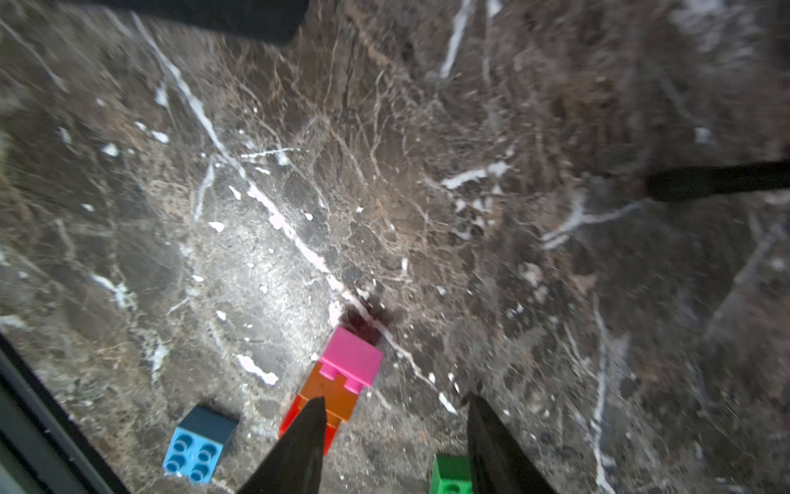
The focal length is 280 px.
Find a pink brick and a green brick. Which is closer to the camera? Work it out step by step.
Pink brick: pixel (352, 357), depth ≈ 15.5 cm
Green brick: pixel (459, 479), depth ≈ 19.1 cm
Compare the depths: 15.5 < 19.1
Closer: pink brick
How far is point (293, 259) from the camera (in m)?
0.18
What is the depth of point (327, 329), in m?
0.19
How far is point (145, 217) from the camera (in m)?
0.17
